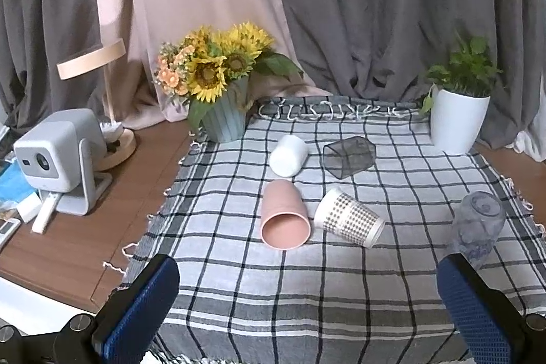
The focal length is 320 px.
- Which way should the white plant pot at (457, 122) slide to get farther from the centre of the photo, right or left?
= right
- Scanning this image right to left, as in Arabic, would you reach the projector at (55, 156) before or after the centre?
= after
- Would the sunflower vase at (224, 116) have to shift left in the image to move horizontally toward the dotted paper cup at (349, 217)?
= no
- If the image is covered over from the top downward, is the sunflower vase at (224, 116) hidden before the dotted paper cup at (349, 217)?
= yes
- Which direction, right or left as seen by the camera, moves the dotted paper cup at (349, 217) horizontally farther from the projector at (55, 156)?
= right
